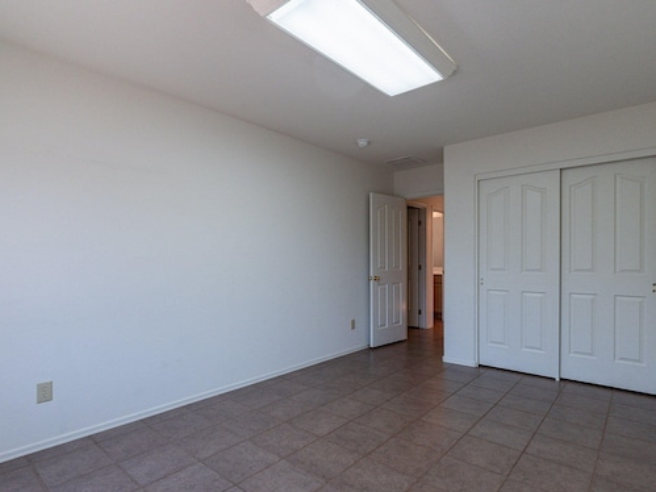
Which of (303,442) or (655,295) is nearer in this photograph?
(303,442)

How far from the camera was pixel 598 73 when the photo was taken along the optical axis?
2.69 meters

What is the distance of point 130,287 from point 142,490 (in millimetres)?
1345

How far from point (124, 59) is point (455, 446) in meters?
3.25

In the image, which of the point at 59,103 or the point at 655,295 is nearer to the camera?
the point at 59,103

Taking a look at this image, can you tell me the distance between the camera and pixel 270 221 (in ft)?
12.1

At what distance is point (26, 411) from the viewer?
85.3 inches

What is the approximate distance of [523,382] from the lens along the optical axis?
3.60 m

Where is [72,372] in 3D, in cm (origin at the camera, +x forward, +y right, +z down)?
(236, -169, 84)

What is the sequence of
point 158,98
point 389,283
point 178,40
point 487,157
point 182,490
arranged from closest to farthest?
point 182,490, point 178,40, point 158,98, point 487,157, point 389,283

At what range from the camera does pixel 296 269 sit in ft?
13.0

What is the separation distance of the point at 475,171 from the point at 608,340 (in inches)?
78.6

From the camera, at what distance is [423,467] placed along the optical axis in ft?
6.88

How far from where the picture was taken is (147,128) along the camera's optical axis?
280cm

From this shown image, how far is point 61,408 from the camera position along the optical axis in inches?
90.5

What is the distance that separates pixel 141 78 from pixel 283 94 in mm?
1016

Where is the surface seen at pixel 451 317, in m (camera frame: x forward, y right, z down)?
(4.23, 1.38, 0.81)

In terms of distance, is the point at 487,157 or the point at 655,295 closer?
the point at 655,295

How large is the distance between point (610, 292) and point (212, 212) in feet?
11.8

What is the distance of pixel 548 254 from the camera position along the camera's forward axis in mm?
3719

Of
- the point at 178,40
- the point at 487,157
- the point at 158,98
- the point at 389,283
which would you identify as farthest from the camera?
the point at 389,283

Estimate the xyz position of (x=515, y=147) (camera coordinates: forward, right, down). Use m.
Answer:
(3.85, 1.86, -0.97)

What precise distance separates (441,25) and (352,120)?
141cm
